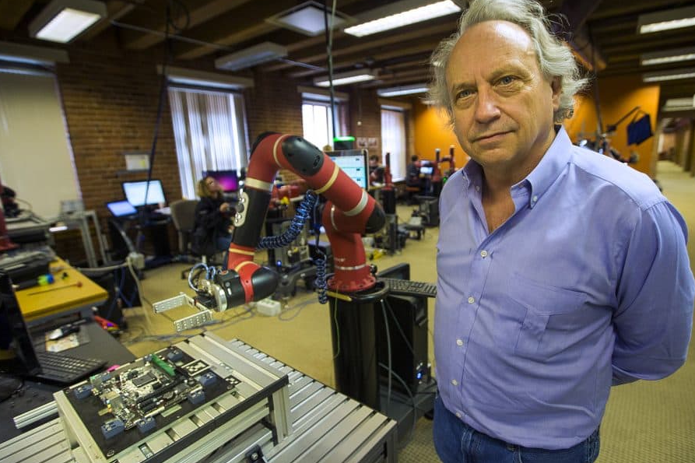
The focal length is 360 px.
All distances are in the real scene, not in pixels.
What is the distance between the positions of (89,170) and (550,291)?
18.6 ft

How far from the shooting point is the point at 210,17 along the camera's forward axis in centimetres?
398

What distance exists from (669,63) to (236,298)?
30.7ft

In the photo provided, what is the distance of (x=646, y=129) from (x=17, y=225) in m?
7.98

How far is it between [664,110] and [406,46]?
34.4 ft

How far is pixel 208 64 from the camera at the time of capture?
584cm

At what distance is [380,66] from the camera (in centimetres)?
643

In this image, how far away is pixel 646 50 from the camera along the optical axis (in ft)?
18.7

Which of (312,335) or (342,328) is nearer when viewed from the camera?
(342,328)

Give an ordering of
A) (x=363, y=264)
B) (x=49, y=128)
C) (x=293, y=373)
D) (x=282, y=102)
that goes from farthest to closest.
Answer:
(x=282, y=102) > (x=49, y=128) > (x=363, y=264) > (x=293, y=373)

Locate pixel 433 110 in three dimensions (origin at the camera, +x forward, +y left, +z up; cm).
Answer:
(114, -28, 38)

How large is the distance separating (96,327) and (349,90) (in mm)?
7975

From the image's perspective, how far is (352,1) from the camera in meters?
3.63

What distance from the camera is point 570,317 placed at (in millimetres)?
679

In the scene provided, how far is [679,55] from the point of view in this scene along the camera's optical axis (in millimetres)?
5370

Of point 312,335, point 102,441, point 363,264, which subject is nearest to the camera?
point 102,441

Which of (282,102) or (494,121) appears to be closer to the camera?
(494,121)

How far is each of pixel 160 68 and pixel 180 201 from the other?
2.21m

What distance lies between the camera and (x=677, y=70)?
6792mm

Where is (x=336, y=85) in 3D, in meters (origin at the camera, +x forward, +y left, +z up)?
(7.62, 0.22, 3.07)

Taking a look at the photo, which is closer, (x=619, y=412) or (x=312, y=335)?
(x=619, y=412)

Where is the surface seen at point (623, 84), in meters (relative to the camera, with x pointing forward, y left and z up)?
(7.92, -6.21, 3.30)

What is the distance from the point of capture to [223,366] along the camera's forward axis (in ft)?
3.10
